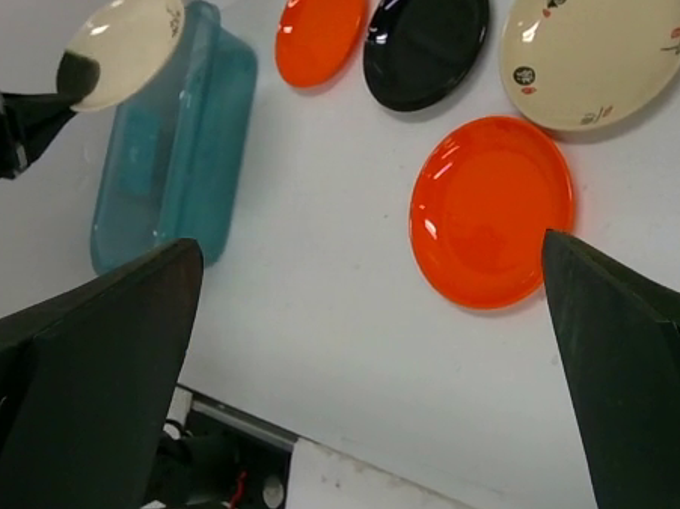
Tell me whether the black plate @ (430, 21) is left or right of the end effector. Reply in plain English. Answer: I'd say right.
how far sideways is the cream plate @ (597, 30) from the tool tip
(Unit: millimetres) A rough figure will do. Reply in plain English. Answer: It's 160 mm right.
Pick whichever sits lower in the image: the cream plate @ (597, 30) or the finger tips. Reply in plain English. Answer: The finger tips are lower in the image.
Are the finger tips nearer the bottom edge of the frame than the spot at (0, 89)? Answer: Yep.
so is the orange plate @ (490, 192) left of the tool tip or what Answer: Nope
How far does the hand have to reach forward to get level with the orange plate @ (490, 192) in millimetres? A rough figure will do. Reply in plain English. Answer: 209 mm or so.
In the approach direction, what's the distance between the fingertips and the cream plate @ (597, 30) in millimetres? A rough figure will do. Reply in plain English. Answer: Something like 281 mm.
